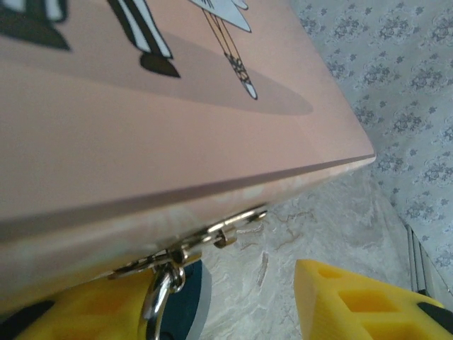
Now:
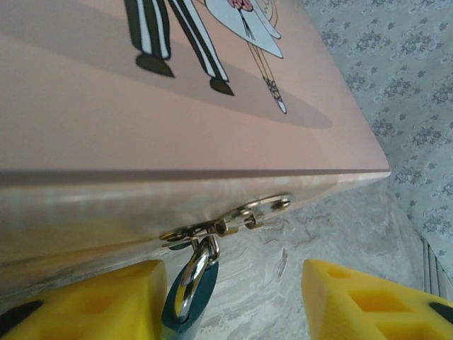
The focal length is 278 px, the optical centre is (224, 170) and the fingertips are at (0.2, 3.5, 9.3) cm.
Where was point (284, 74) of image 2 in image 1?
[252, 50]
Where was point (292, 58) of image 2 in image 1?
[263, 33]
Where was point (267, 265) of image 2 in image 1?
[244, 275]
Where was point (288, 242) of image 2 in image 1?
[268, 245]
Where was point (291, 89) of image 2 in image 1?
[262, 69]
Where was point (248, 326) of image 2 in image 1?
out of view
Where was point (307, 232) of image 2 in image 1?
[289, 231]
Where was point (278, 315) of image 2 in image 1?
[259, 330]
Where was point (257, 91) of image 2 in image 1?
[216, 71]
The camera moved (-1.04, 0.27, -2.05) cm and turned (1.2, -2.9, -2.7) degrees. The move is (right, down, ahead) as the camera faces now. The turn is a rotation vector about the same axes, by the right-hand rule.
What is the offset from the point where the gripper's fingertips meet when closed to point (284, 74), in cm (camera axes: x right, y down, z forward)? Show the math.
In image 1: (252, 50)
Lens distortion: small
Corrected for the turn = (252, 50) rotated by (-1.2, 2.9, 2.7) degrees = (271, 58)
Shift in y = 58 - 74 = -16 px
Pixels from centre = 58 - 170 = -112 px
Depth = (focal length * move down - pixels from centre * move ahead) / shift = (278 * 0.27 - (-112) * (-2.05)) / (-16) = (75.06 - 229.6) / (-16) = -154.54 / (-16) = 9.7 cm
Right of the camera = (x - centre x) * depth / focal length = (284 - 224) * 9.7 / 278 = 2.1 cm
Down from the camera = (y - centre y) * depth / focal length = (74 - 170) * 9.7 / 278 = -3.3 cm
Offset = (right, down, depth) - fingertips = (2.1, -3.3, 9.7) - (0.2, 3.5, 9.3) = (1.9, -6.8, 0.4) cm
Between the fingers? no
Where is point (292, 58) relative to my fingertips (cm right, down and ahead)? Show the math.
In image 1: (263, 33)
Lens distortion: small
Corrected for the turn = (263, 33) rotated by (-1.2, 2.9, 2.7) degrees = (283, 41)
Shift in y = 41 - 58 = -17 px
Pixels from centre = 41 - 170 = -129 px
Depth = (focal length * move down - pixels from centre * move ahead) / shift = (278 * 0.27 - (-129) * (-2.05)) / (-17) = (75.06 - 264.45) / (-17) = -189.39 / (-17) = 11.1 cm
Right of the camera = (x - centre x) * depth / focal length = (292 - 224) * 11.1 / 278 = 2.7 cm
Down from the camera = (y - centre y) * depth / focal length = (58 - 170) * 11.1 / 278 = -4.5 cm
Offset = (right, down, depth) - fingertips = (2.7, -4.5, 11.1) - (0.2, 3.5, 9.3) = (2.5, -8.0, 1.8) cm
Between the fingers? no
